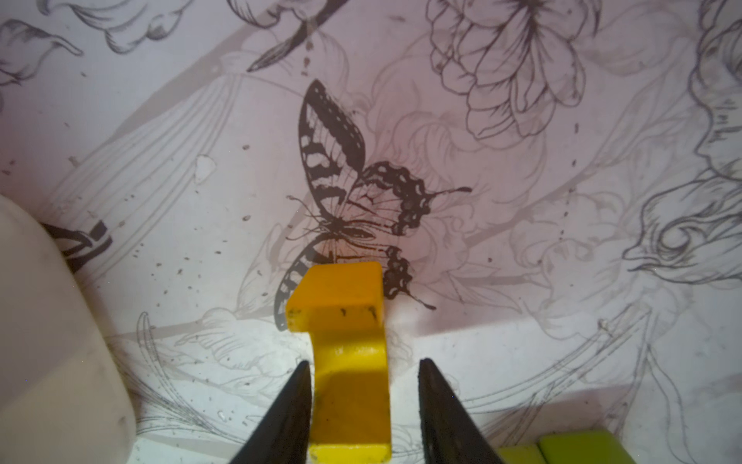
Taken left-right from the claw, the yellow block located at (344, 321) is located 6 mm to the left.
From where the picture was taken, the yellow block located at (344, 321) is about 79 mm away.
